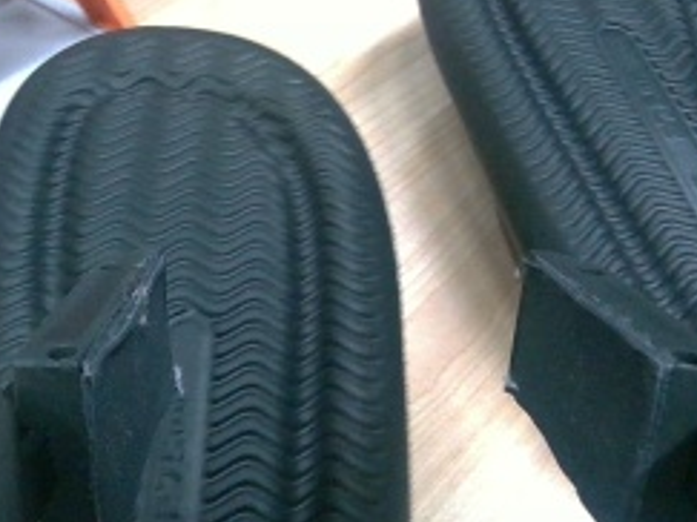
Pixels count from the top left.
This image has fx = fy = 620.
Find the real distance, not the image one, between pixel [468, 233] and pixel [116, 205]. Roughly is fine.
5 in
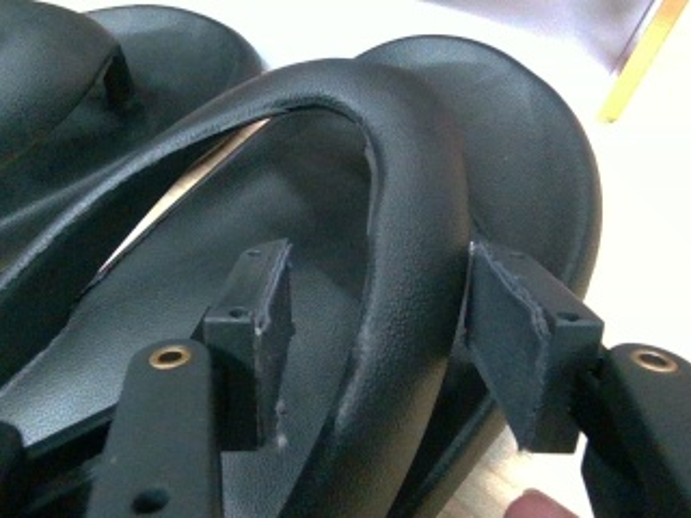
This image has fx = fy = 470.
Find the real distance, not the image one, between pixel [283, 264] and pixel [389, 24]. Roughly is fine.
6 in
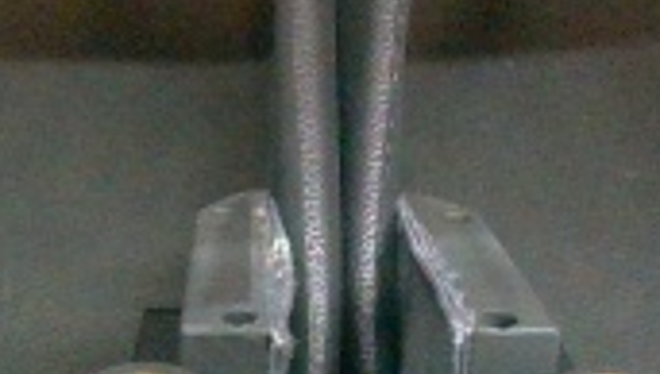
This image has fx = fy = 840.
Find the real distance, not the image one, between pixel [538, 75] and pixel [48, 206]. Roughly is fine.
4 in
